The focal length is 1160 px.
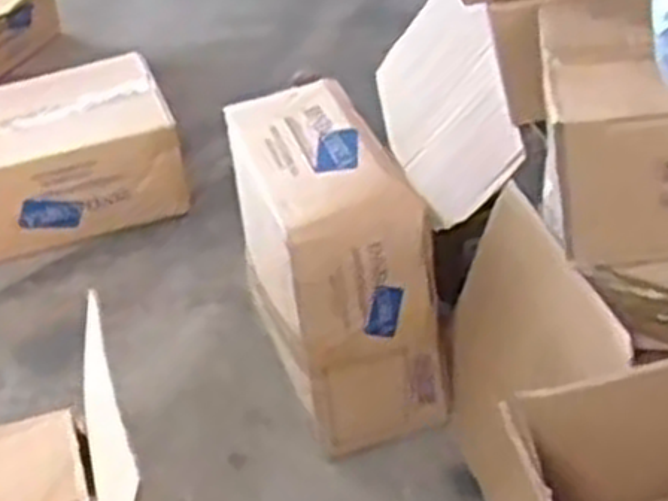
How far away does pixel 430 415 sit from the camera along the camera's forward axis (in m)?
1.201

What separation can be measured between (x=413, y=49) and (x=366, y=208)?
1.420ft

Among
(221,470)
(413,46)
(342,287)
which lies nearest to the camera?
(342,287)

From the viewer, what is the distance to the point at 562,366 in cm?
105.0

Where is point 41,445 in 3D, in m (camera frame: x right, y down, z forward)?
(-0.271, 0.180, 1.082)

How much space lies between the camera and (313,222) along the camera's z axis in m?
1.089

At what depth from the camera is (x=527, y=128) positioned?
4.225 feet

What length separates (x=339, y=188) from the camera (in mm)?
1132

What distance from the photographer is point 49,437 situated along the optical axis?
3.566 feet

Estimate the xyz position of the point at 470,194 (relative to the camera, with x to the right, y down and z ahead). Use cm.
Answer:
(17.7, -7.2, 148.8)

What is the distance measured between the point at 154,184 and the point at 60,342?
246 millimetres

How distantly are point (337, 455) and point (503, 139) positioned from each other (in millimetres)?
435

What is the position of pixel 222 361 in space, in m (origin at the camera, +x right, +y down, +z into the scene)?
(-0.138, 0.139, 1.451)

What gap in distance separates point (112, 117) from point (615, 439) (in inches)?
39.02

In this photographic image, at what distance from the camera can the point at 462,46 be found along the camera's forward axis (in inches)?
54.06

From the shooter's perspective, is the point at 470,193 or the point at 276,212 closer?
the point at 276,212

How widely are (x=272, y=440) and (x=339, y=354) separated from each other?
0.232 metres

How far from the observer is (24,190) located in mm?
1604

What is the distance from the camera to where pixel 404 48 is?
1.507 metres

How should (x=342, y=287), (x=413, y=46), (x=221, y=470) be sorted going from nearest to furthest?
(x=342, y=287)
(x=221, y=470)
(x=413, y=46)

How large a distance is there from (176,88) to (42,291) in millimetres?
713

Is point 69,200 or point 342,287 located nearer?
point 342,287
